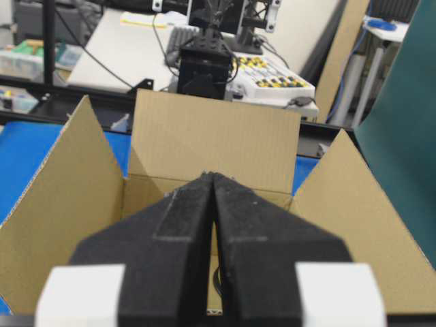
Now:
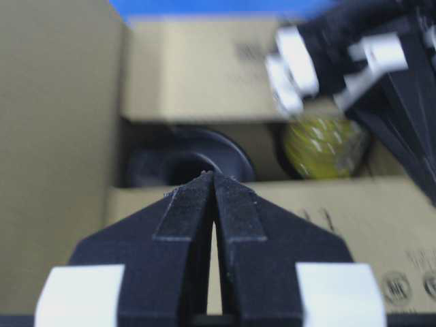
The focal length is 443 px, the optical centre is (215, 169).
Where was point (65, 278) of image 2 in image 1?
on the gripper
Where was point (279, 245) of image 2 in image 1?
on the gripper
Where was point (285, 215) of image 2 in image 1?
on the gripper
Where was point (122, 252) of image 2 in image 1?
on the gripper
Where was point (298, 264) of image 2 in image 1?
on the gripper
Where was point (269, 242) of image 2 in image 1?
on the gripper
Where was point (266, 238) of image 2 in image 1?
on the gripper
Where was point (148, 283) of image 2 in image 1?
on the gripper
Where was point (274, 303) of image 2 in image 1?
on the gripper
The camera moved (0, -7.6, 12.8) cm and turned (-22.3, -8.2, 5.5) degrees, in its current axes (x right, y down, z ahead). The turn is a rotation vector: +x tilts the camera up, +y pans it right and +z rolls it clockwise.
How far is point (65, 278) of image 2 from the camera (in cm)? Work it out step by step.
Match in image 1: it moves with the camera, so can't triangulate
Depth by eye ≈ 8.1 cm
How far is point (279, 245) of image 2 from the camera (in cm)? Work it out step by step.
Match in image 1: it moves with the camera, so can't triangulate
Depth by eye ≈ 9.3 cm
